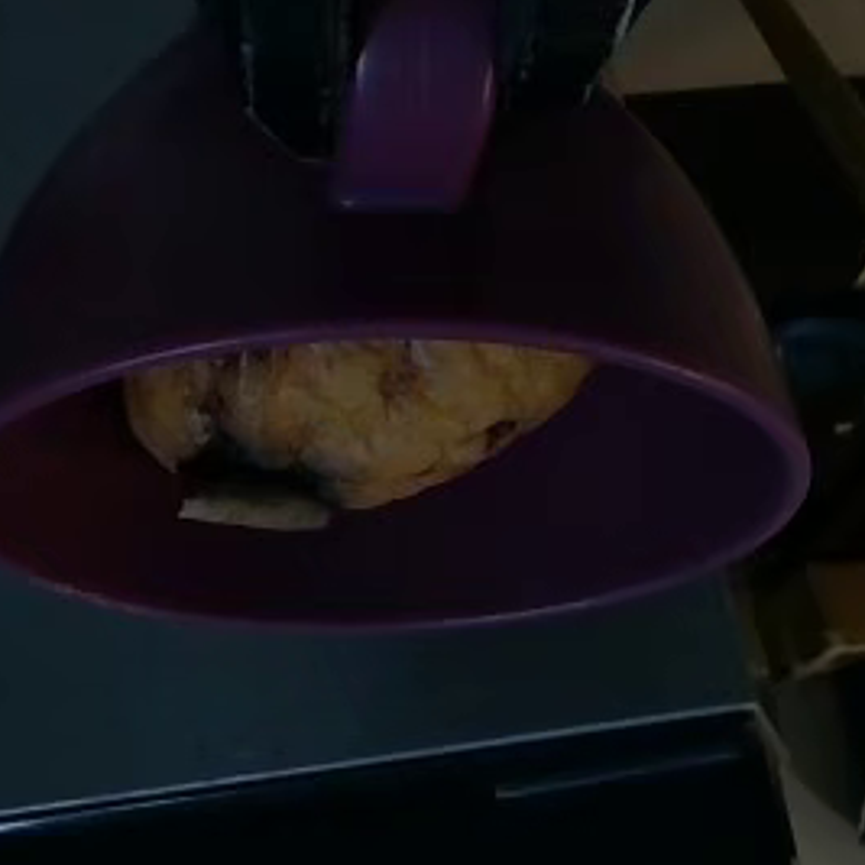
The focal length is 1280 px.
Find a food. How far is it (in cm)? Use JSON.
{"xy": [283, 435], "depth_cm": 15.3}
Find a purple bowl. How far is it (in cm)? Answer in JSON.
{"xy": [507, 542], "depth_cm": 17.4}
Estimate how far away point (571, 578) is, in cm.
16.8
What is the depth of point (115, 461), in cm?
16.9
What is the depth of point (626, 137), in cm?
10.9
